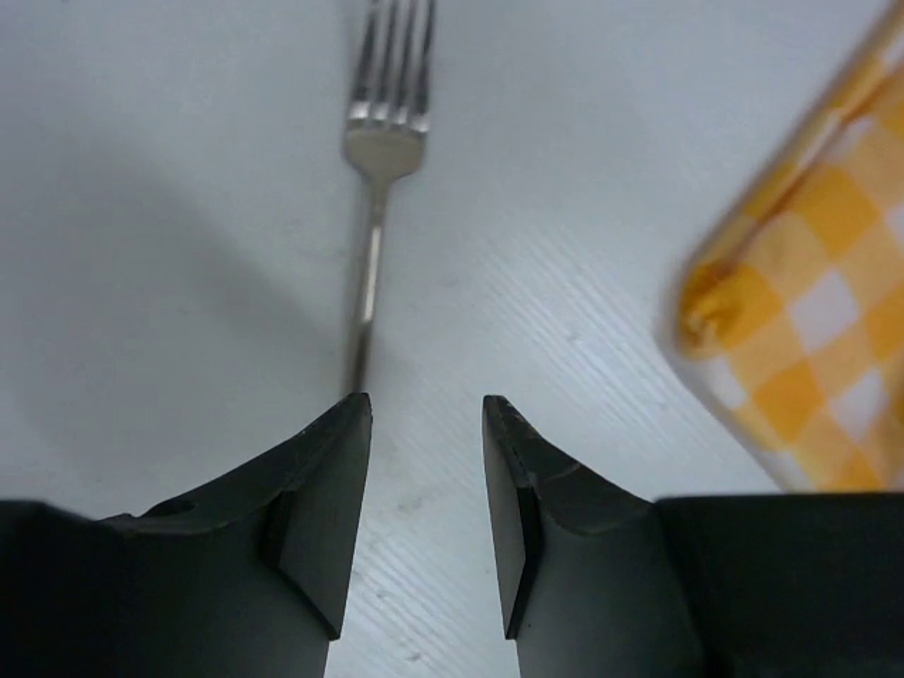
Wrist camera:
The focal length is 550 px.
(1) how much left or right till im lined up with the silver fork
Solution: Estimate: 16 millimetres to the left.
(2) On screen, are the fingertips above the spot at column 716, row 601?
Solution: Yes.
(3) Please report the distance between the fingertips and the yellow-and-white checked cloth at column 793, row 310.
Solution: It's 139 millimetres.
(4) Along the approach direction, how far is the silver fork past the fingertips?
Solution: It's 88 millimetres.
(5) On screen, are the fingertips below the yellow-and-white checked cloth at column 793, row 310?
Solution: Yes.
